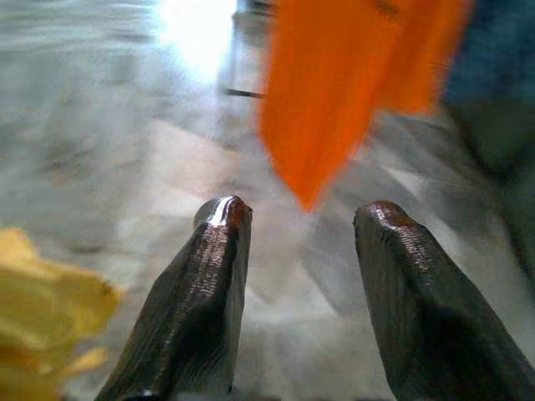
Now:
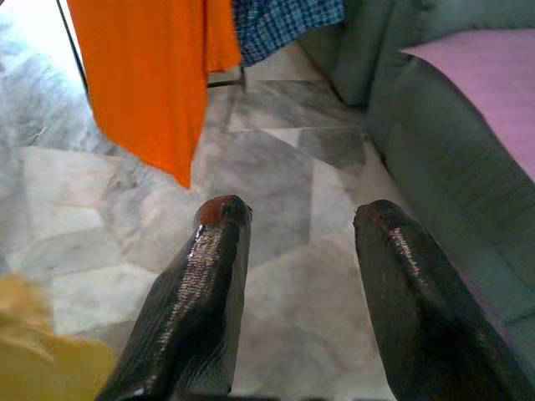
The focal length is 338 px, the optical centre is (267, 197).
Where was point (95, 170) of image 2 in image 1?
[210, 160]
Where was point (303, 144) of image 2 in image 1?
[424, 195]
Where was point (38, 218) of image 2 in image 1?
[151, 192]
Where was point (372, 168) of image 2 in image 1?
[499, 248]
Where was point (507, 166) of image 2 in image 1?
out of view
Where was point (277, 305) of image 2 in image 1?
[361, 367]
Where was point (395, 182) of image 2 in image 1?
[523, 272]
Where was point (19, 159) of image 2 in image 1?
[149, 129]
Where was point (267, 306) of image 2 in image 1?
[351, 364]
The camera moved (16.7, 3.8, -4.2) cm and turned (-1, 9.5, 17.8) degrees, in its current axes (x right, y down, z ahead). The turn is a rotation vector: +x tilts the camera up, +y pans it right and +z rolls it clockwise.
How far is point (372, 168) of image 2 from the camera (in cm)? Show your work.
In image 1: (499, 248)
Lens distortion: small
Corrected for the turn = (499, 248) rotated by (1, -9.5, -17.8) degrees = (428, 179)
Parallax in x = 428 − 372 = 56 px
Pixels from centre = 428 − 267 = 161 px
Depth = (focal length × move right − pixels from centre × move ahead) / parallax = (338 × 16.7 − 161 × (-4.2)) / 56 = (5644.6 − (-676.2)) / 56 = 6320.8 / 56 = 112.9 cm
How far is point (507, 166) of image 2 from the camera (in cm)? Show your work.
In image 1: out of view, so can't triangulate
Estimated depth ≈ 60.0 cm
